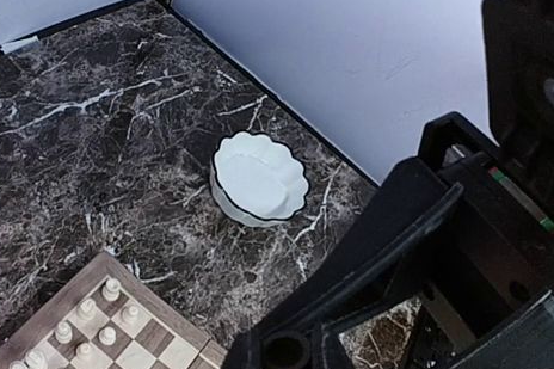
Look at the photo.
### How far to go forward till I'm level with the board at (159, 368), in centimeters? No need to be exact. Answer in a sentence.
To be level with the board at (159, 368), the gripper must still advance 15 cm.

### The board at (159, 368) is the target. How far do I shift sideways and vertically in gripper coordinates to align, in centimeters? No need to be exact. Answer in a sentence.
The in-plane displacement from the gripper axis to the board at (159, 368) amounts to 12 cm to the left and 26 cm down.

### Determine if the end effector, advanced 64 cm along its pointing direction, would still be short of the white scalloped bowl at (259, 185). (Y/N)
N.

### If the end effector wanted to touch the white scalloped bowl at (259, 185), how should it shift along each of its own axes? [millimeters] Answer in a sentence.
In the gripper frame, the offset from the fingertips to the white scalloped bowl at (259, 185) is 28 mm to the left, 198 mm down and 400 mm forward.

